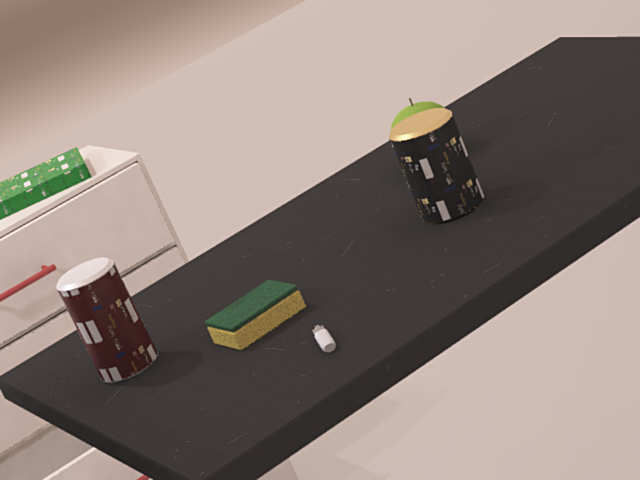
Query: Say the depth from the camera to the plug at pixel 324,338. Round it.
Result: 1.6 meters
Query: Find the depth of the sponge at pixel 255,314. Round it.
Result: 1.7 meters
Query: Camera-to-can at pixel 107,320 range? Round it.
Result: 1.7 meters
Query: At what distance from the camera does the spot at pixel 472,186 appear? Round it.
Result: 1.8 meters
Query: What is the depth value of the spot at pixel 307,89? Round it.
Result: 5.6 meters
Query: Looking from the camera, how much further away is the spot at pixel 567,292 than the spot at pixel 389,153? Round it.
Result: 1.2 meters
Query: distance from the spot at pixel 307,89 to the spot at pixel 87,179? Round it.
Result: 2.8 meters
